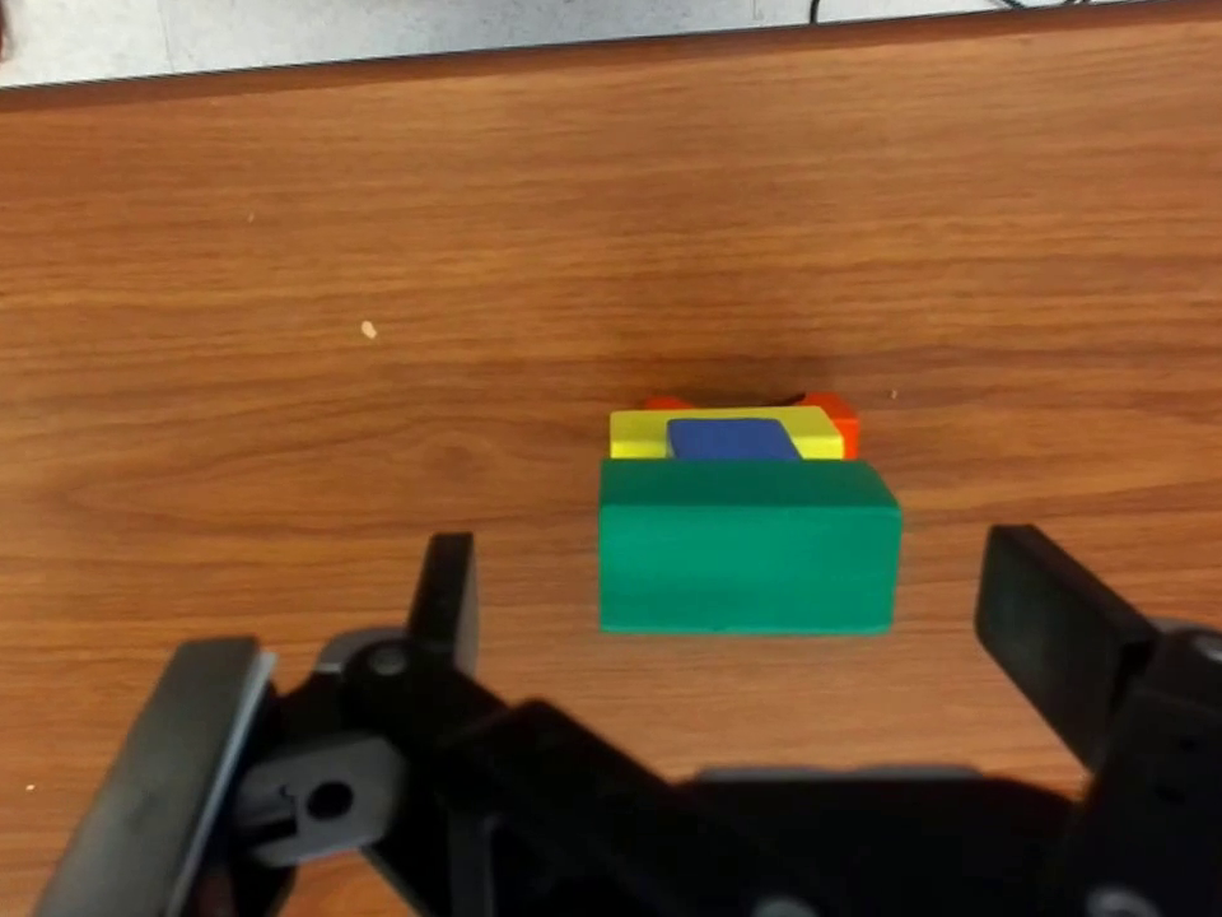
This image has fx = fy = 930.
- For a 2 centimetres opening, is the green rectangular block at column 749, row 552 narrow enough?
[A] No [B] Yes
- [A]
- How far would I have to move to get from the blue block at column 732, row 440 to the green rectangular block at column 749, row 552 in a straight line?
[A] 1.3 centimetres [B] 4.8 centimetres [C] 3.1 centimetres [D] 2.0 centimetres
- [B]
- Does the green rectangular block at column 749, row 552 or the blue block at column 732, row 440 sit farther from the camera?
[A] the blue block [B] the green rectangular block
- [A]
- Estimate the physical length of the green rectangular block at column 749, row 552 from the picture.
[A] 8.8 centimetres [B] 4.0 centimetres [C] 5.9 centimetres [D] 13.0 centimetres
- [C]
